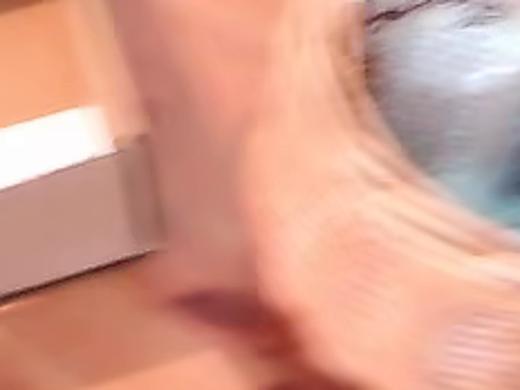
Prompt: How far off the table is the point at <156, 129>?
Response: 0 mm

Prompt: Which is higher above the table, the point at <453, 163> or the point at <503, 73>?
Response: The point at <503, 73>

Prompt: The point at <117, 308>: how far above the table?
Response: 0 mm

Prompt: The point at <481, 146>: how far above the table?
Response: 83 mm

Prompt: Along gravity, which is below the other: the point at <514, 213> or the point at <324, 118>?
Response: The point at <514, 213>

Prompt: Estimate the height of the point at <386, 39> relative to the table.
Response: 110 mm

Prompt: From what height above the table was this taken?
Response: 333 mm

